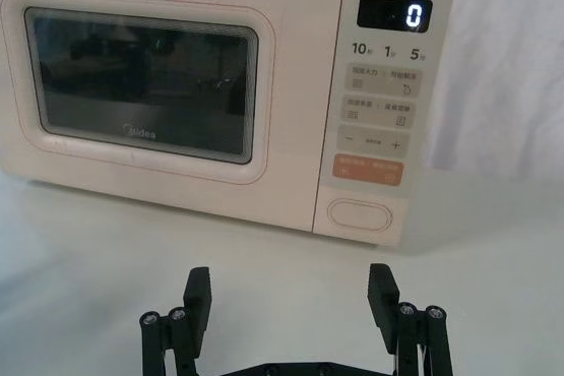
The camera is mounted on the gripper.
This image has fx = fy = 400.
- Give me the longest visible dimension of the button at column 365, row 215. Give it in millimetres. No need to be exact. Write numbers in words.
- Fifty-seven millimetres.
